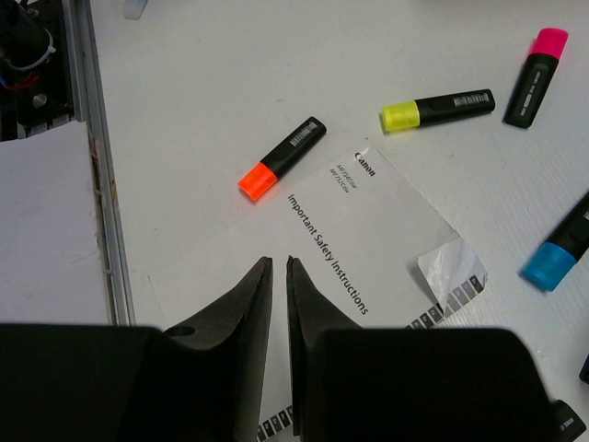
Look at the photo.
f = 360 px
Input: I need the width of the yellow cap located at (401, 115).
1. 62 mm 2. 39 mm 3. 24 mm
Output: 3
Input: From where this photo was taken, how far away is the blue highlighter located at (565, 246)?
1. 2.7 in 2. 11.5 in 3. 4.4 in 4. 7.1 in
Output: 2
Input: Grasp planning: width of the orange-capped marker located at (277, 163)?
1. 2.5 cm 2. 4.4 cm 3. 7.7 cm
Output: 1
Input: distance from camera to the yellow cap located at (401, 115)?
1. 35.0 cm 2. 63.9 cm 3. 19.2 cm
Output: 1
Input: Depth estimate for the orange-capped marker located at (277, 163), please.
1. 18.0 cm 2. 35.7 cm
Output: 2
